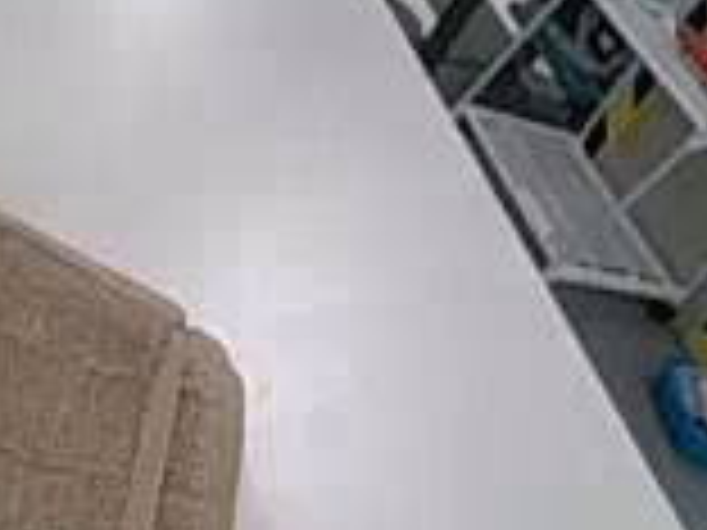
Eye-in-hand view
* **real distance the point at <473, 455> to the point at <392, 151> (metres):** 0.195
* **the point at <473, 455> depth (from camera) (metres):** 0.401
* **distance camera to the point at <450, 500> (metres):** 0.377
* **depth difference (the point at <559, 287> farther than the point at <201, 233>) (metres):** 1.803
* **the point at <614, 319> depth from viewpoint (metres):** 2.242
